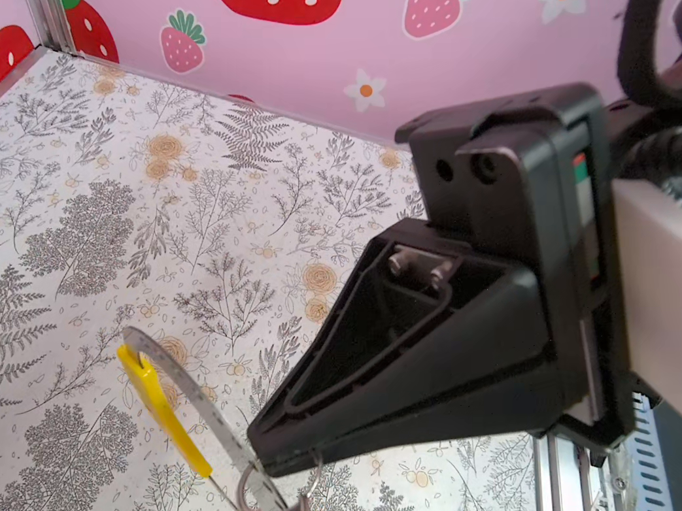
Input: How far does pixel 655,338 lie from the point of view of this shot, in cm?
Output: 11.4
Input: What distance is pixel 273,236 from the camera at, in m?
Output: 0.517
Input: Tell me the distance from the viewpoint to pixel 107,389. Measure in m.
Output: 0.375
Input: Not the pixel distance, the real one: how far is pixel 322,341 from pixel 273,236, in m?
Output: 0.388
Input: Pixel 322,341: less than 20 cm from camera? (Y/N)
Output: Y
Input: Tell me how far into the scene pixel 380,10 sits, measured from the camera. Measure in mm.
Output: 594
